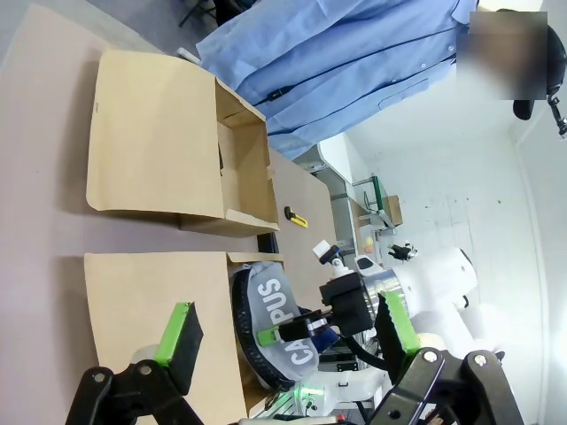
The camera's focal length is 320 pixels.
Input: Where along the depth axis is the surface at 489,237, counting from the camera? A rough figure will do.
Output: 3.3 m
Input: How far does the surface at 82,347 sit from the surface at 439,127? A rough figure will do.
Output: 3.8 m
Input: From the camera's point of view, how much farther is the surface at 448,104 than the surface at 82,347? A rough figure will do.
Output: 2.6 m
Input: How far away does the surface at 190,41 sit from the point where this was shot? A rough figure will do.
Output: 2.0 m
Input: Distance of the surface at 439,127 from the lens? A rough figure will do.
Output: 3.3 m
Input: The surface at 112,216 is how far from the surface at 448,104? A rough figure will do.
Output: 3.4 m
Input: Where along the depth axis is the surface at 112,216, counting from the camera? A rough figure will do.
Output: 0.4 m
